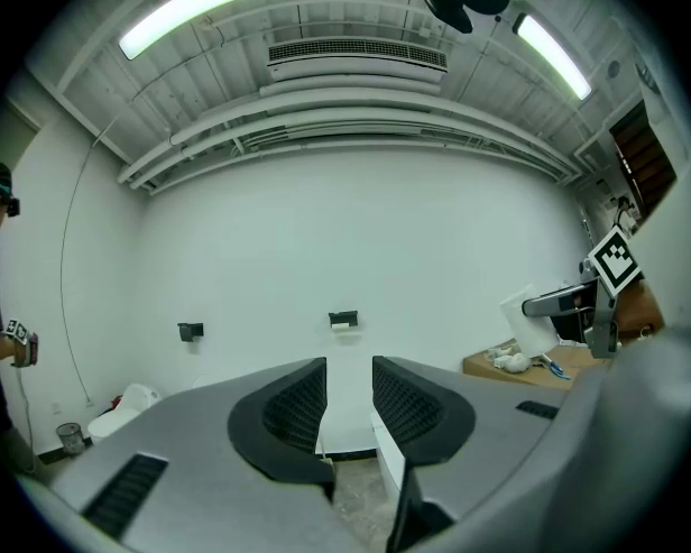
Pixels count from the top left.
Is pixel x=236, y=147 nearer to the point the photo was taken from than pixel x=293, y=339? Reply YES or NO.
NO.

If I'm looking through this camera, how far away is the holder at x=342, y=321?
1074mm.

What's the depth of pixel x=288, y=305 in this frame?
1097mm.

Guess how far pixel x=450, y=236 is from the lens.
1206mm.

